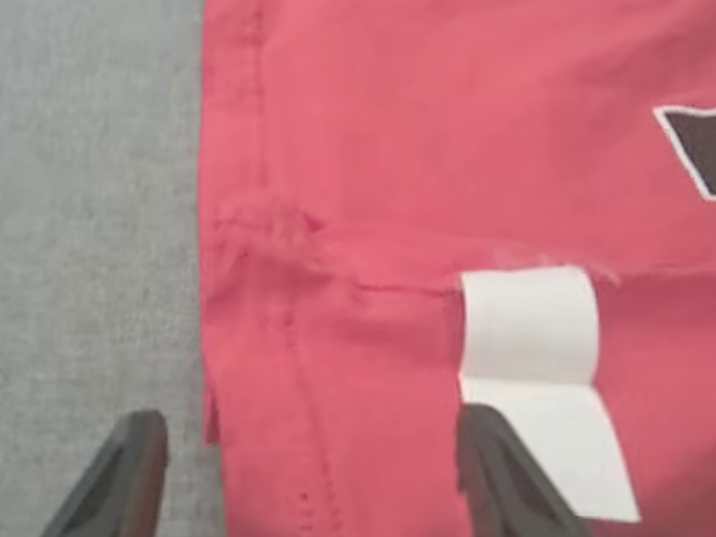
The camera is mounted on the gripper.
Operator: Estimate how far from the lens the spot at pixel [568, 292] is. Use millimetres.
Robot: 146 millimetres.
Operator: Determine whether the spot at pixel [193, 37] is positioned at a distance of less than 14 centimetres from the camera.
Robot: No.
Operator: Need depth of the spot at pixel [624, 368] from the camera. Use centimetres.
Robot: 14.7 centimetres.
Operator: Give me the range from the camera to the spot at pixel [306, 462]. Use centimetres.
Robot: 11.5 centimetres.
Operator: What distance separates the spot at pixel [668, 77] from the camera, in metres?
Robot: 0.254 metres.
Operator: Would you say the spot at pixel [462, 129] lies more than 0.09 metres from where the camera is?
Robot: Yes.
